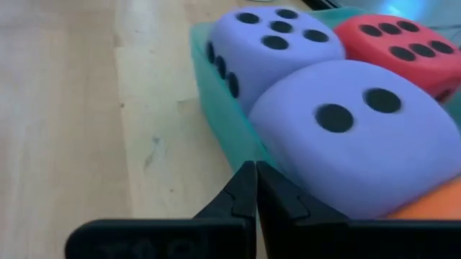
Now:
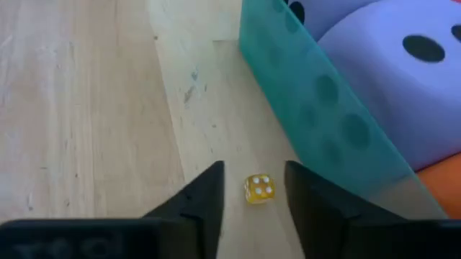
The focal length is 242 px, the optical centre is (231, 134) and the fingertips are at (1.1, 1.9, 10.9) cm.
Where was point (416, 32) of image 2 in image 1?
[328, 101]
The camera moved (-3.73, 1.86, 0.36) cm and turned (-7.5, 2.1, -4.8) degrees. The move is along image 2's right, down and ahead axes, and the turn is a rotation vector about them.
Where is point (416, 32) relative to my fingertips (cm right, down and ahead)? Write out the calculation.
Match in image 1: (328, 101)
Lens distortion: small
Corrected for the turn = (328, 101) rotated by (7.5, -2.1, 4.8) degrees = (324, 77)
Disparity in x = 324 - 416 = -92 px
Pixels from centre = 324 - 231 = 93 px
Depth = (focal length * move right - pixels from centre * move ahead) / disparity = (242 * (-3.73) - 93 * 0.36) / (-92) = (-902.66 - 33.48) / (-92) = -936.14 / (-92) = 10.2 cm
Right of the camera = (x - centre x) * depth / focal length = (416 - 231) * 10.2 / 242 = 7.8 cm
Down from the camera = (y - centre y) * depth / focal length = (32 - 134) * 10.2 / 242 = -4.3 cm
Offset = (right, down, depth) - fingertips = (7.8, -4.3, 10.2) - (1.1, 1.9, 10.9) = (6.7, -6.2, -0.7) cm
Would the fingertips close on that exact spot? no
